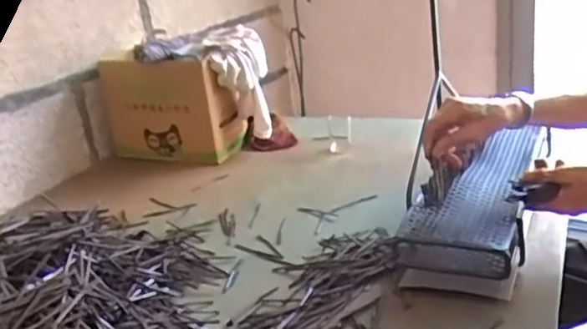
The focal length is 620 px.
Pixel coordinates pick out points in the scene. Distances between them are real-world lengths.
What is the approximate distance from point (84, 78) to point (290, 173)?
0.564 m

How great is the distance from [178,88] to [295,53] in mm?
1055

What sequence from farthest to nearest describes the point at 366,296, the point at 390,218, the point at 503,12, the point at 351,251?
the point at 503,12
the point at 390,218
the point at 351,251
the point at 366,296

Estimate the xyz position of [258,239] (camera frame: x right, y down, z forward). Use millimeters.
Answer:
(-59, 128, 1066)

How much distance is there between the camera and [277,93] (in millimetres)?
2553

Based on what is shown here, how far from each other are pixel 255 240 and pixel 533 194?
459mm

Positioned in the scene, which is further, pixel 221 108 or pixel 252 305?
pixel 221 108

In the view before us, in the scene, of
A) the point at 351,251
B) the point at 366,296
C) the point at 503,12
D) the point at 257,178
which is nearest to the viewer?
the point at 366,296

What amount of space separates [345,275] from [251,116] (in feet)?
2.346

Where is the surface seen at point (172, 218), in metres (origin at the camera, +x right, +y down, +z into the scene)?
(-0.223, 0.100, 1.153)

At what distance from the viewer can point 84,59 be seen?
1.484 metres

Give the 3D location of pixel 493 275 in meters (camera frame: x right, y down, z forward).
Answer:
(0.256, 0.141, 0.796)

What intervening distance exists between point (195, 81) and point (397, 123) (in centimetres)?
51.8

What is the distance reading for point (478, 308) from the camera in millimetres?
803

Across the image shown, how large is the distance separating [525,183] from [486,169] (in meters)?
0.125

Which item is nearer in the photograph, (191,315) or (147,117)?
(191,315)

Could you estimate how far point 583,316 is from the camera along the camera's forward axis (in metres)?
1.100

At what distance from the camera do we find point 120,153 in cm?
156.9

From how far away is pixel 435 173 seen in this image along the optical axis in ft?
2.981

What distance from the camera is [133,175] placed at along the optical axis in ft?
4.774

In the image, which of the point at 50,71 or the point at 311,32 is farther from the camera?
the point at 311,32

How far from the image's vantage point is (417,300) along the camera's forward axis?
0.829 m

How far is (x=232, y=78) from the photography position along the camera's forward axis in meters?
1.399
